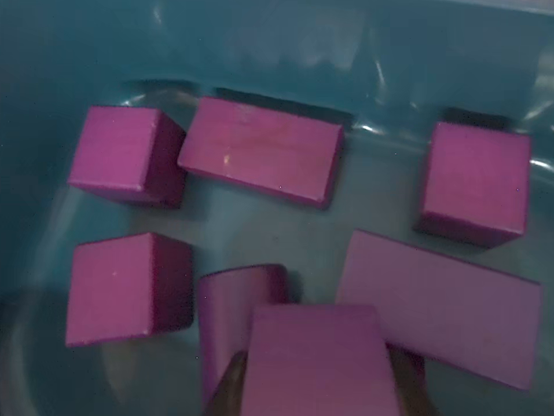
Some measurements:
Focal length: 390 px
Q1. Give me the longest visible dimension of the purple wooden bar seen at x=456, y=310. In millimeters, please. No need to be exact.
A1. around 61 mm

